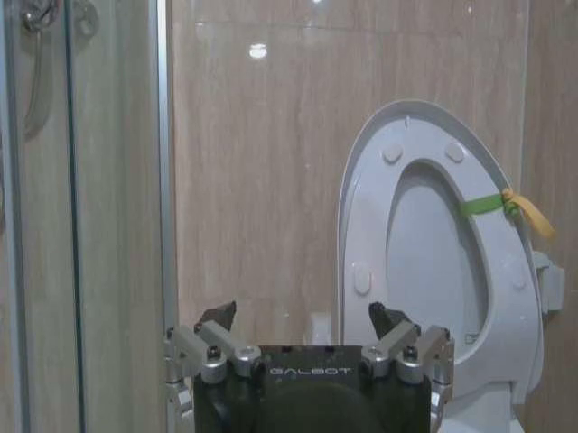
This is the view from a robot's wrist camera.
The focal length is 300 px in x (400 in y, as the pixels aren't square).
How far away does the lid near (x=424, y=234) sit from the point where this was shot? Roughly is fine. Approx. 62 centimeters.
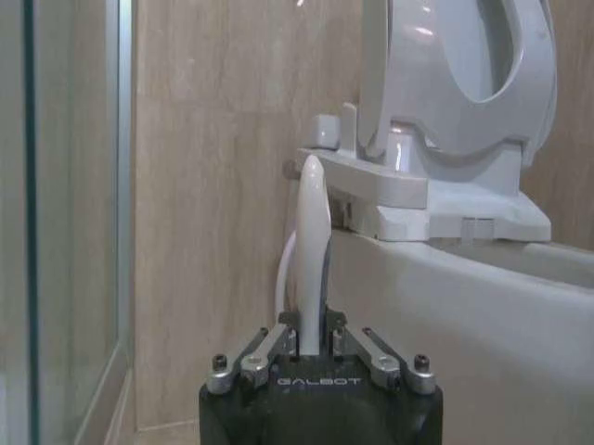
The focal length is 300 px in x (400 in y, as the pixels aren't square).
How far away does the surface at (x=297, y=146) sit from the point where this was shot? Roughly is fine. Approx. 80 centimeters.
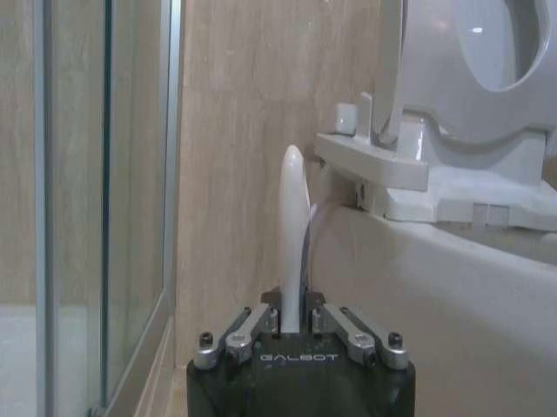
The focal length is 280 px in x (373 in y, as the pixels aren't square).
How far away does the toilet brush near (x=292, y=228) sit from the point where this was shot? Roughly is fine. Approx. 17 centimeters.
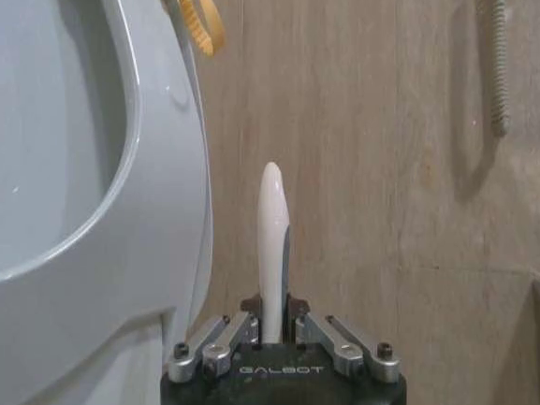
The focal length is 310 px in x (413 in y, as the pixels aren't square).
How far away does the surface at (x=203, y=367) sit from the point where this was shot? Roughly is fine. Approx. 12 centimeters.
